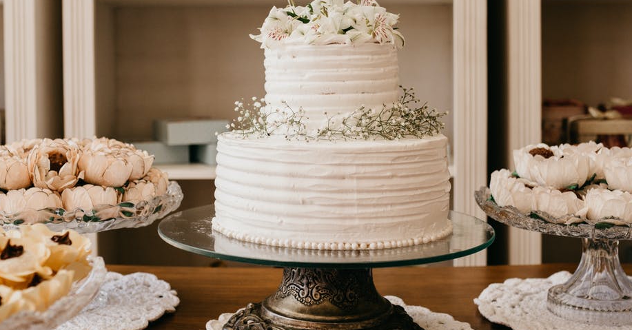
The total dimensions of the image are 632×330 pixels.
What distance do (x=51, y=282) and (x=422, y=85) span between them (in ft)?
6.48

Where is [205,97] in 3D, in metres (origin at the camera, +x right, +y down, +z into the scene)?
(-0.35, -0.21, 2.55)

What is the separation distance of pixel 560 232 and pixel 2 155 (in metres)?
0.79

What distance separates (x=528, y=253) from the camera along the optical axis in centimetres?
215

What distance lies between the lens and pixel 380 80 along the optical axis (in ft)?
3.61

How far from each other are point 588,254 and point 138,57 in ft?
5.64

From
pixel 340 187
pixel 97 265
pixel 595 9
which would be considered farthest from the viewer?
pixel 595 9

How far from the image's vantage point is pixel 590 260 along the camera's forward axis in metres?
1.19

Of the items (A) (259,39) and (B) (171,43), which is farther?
(B) (171,43)

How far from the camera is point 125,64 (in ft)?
8.36

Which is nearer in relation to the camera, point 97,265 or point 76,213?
point 97,265

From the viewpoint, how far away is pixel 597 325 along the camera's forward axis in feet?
3.65

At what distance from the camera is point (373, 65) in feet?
3.58

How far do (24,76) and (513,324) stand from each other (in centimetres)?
152

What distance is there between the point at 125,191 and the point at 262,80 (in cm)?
141

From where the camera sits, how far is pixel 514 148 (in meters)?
2.13

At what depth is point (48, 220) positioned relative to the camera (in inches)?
43.7

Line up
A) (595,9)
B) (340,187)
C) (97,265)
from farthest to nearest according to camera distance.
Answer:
(595,9) > (340,187) > (97,265)

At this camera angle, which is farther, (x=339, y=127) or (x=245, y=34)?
(x=245, y=34)

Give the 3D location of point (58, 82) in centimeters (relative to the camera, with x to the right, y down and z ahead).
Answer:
(-74, -24, 234)

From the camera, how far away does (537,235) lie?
7.00 feet

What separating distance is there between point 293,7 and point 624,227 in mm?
537

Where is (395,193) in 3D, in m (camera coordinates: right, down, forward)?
(0.10, 0.04, 1.04)
